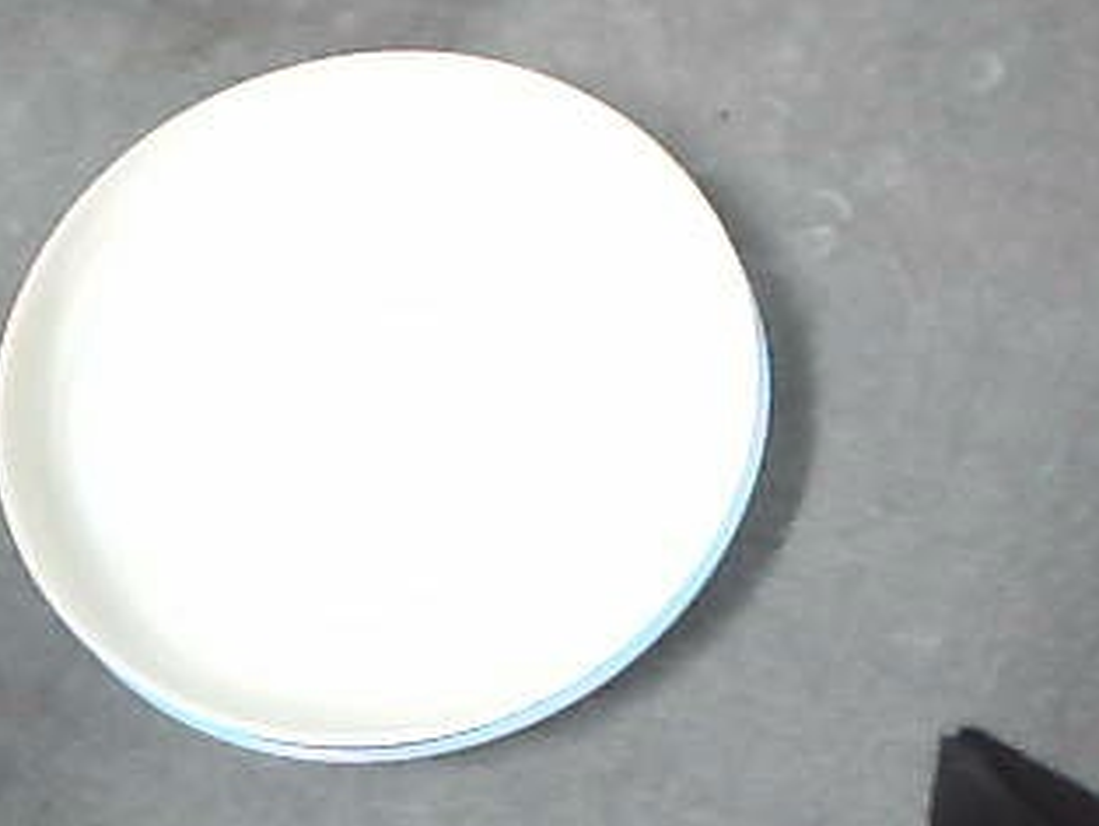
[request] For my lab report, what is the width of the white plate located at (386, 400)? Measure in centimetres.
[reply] about 20.2 centimetres
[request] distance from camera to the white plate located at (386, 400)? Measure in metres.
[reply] about 0.440 metres
